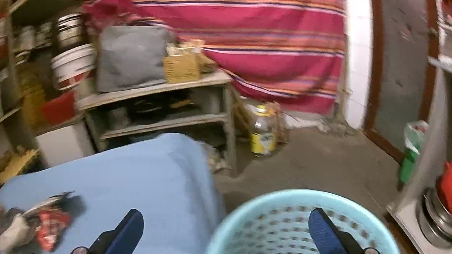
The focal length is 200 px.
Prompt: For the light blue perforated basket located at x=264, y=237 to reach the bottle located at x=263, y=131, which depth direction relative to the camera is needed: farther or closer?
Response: farther

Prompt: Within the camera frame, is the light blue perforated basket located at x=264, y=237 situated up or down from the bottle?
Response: down

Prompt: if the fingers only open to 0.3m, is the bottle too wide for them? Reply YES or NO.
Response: NO

